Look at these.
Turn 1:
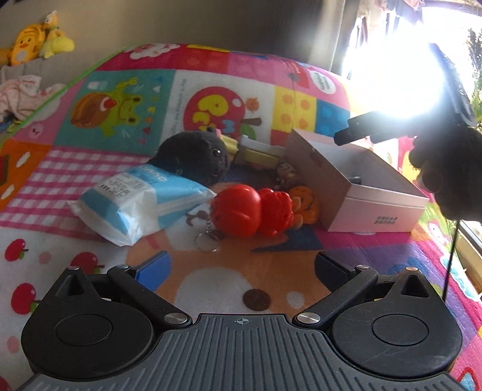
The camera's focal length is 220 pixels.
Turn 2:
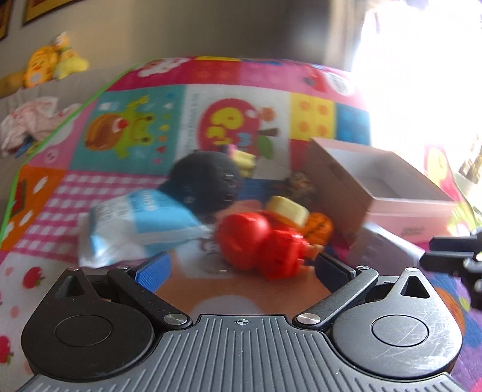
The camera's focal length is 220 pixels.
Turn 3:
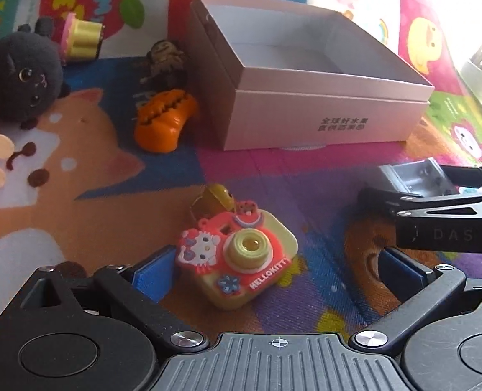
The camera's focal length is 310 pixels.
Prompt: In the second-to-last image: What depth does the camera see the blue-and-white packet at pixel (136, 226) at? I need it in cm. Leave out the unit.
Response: 17.4

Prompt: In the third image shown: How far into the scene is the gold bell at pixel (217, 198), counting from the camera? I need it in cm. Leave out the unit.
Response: 17.1

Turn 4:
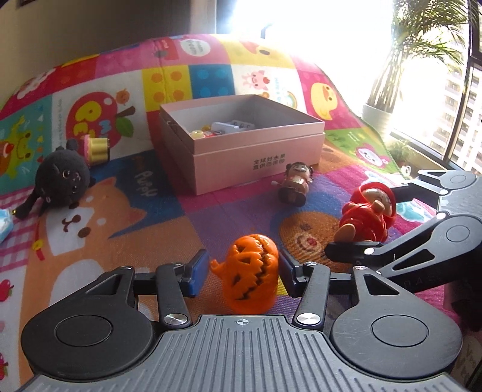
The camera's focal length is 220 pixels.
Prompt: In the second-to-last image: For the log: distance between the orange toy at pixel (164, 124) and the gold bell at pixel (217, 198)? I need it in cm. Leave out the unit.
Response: 7.0

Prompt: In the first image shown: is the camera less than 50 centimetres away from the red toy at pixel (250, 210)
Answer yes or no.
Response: Yes

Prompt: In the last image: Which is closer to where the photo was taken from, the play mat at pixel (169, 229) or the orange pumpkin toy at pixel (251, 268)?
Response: orange pumpkin toy

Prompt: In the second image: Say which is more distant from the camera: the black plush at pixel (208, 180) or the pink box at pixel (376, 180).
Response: pink box

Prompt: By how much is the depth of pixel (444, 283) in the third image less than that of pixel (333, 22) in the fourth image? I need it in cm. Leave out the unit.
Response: 149.3

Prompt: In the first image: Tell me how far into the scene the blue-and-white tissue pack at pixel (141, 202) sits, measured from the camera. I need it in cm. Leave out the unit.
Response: 17.4

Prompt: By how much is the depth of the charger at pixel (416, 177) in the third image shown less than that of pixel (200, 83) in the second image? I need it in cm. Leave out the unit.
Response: 16.4

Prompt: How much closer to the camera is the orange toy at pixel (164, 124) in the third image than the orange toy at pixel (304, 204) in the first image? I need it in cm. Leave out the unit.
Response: 5.9

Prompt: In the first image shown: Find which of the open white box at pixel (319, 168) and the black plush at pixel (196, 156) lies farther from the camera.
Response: open white box

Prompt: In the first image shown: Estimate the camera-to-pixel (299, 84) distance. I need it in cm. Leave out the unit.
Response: 43.5

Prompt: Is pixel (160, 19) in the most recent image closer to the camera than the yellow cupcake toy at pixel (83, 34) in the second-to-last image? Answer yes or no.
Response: No

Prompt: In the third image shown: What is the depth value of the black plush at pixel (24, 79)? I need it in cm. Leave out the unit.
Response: 17.2

